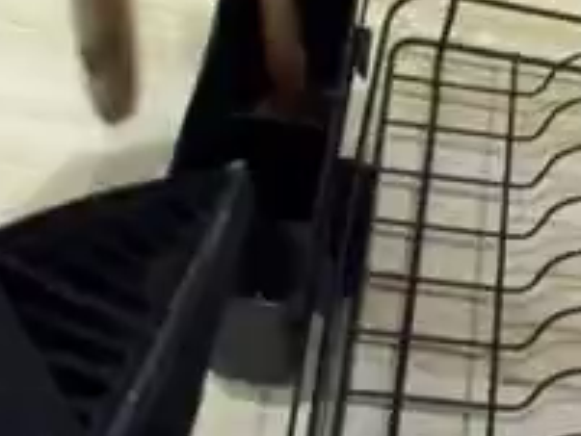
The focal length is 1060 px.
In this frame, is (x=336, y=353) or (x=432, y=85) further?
(x=432, y=85)

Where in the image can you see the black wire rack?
[550, 246]

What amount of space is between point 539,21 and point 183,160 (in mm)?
269

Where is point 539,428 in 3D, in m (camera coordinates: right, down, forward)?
(0.111, 0.095, 0.477)

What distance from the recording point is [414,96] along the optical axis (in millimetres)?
550

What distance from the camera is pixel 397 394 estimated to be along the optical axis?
475mm

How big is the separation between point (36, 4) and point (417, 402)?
279 millimetres

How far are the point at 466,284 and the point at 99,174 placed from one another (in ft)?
0.591

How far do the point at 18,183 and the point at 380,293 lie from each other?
0.173m

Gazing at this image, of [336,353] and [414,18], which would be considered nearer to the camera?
[336,353]

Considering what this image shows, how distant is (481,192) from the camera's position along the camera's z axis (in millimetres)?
528

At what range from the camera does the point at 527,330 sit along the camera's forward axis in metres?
0.497

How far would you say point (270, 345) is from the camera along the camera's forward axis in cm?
40.9

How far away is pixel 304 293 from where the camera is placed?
1.227ft

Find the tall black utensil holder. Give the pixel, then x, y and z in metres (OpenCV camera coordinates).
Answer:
(252, 76), at (-0.016, -0.062, 0.465)

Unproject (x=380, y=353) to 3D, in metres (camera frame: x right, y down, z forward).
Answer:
(0.041, 0.061, 0.487)

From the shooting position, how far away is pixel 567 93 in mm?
558

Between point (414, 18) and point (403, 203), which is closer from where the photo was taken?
point (403, 203)

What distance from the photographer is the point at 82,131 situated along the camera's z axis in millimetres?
531
